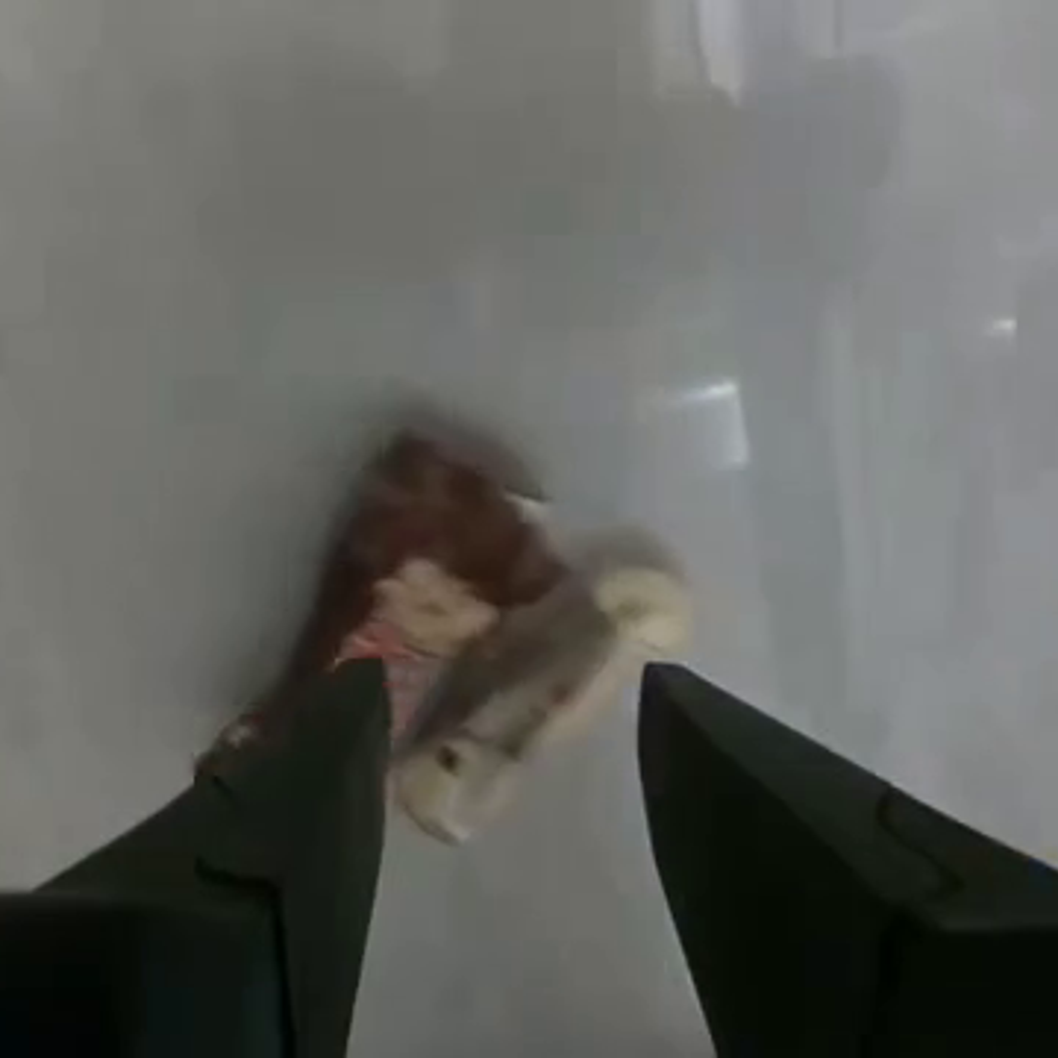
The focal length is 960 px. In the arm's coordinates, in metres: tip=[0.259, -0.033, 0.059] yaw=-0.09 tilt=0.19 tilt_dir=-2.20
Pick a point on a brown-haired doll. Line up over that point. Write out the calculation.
Brown-haired doll: at (427, 562)
Spot straight below the gripper: (533, 452)
Error right in the picture ≈ -0.016 m
Error up in the picture ≈ -0.012 m
Picture right, in the arm's axes = (cos(yaw), sin(yaw)) = (cos(-0.09), sin(-0.09)) = (0.996, -0.090)
Picture up, in the arm's axes = (-sin(yaw), cos(yaw)) = (0.090, 0.996)
Move = error right · picture right + error up · picture up = -0.016 · (0.996, -0.090) + (-0.012) · (0.090, 0.996) = (-0.017, -0.011) m
New position = tip + move = (0.259, -0.033) + (-0.017, -0.011) = (0.242, -0.044) m
Length of the move = √((-0.017)² + (-0.011)²) = 0.02025 m
Lined up to begin with (within 0.02 m)? 0.02025 ≥ 0.02, so no
